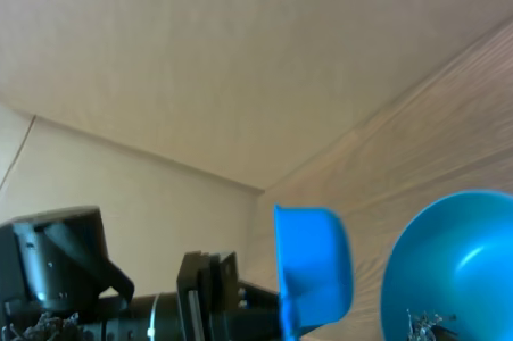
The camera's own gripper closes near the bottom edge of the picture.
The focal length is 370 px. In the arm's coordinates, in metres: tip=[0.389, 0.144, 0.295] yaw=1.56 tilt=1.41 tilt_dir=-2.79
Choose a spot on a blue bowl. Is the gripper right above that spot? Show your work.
Blue bowl: pixel (486, 267)
Where the gripper would land: right of the picture
Error right in the picture ≈ -0.077 m
Error up in the picture ≈ 0.135 m
Picture right, in the arm's axes = (cos(yaw), sin(yaw)) = (cos(1.56), sin(1.56)) = (0.011, 1.000)
Picture up, in the arm's axes = (-sin(yaw), cos(yaw)) = (-1.000, 0.011)
Move = error right × picture right + error up × picture up = -0.077 × (0.011, 1.000) + 0.135 × (-1.000, 0.011) = (-0.136, -0.076) m
New position = tip + move = (0.389, 0.144) + (-0.136, -0.076) = (0.253, 0.068) m
Length of the move = √((-0.136)² + (-0.076)²) = 0.156 m
Lined up (within 0.02 m)? 0.156 ≥ 0.02, so no
